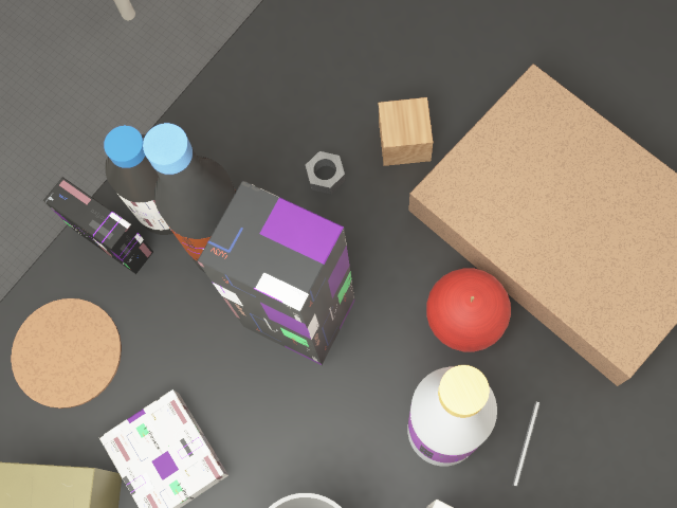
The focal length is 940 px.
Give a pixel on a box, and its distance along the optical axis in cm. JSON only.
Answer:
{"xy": [98, 224], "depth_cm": 77.1}

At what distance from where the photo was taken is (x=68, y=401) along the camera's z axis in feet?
2.651

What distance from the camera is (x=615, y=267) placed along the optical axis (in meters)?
0.774

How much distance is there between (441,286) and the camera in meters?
0.769

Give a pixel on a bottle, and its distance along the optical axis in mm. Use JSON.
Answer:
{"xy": [451, 415], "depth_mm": 586}

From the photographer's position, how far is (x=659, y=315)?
76.0cm

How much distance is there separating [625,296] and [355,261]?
232mm

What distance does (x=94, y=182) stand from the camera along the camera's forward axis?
1.834 meters

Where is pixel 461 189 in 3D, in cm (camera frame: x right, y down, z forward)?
(10.5, -5.5, 80.0)

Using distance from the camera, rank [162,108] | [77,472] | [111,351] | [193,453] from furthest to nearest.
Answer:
[162,108], [111,351], [193,453], [77,472]

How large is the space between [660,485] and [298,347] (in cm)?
31.7

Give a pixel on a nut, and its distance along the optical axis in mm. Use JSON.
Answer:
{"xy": [321, 162], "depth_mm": 852}

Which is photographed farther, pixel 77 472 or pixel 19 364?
pixel 19 364

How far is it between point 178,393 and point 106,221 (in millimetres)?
159

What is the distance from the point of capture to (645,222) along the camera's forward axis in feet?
2.569

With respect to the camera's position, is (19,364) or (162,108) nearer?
(19,364)

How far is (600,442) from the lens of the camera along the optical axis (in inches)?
30.66

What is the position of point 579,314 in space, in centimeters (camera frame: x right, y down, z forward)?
(19.6, 5.0, 76.4)

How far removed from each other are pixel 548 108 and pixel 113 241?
1.276 feet

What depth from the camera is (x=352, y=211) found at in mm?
848
